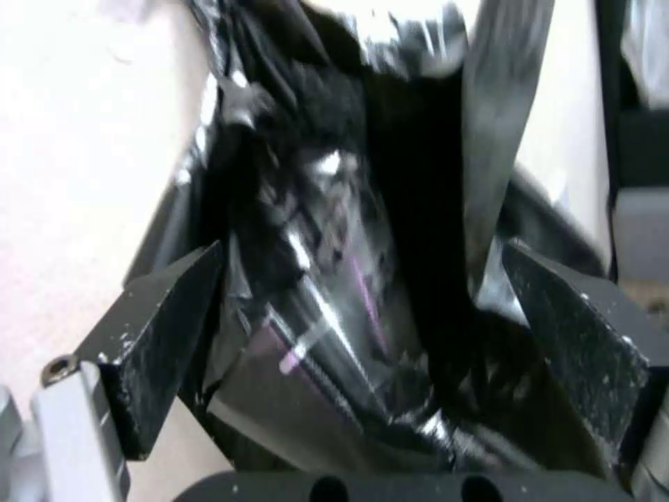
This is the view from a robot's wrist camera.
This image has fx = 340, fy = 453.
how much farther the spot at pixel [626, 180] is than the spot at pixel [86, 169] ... 63.0 cm
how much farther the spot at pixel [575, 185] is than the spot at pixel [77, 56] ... 49.6 cm
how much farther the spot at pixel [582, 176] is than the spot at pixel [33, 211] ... 52.0 cm
